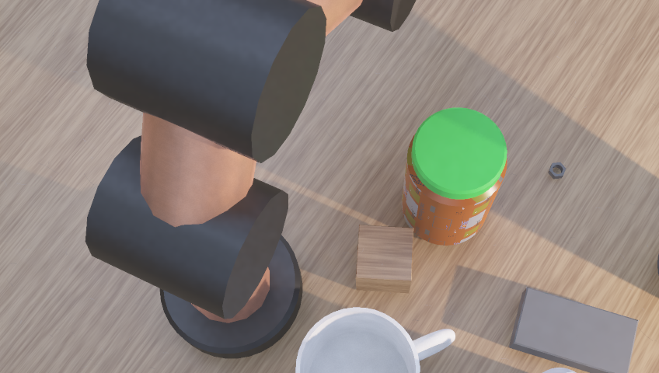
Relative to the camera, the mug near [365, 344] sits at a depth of 68.0 cm.
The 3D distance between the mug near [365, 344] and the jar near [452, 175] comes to 17.5 cm.
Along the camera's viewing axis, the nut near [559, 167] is 72.7 cm out.
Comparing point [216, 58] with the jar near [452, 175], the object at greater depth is the jar near [452, 175].
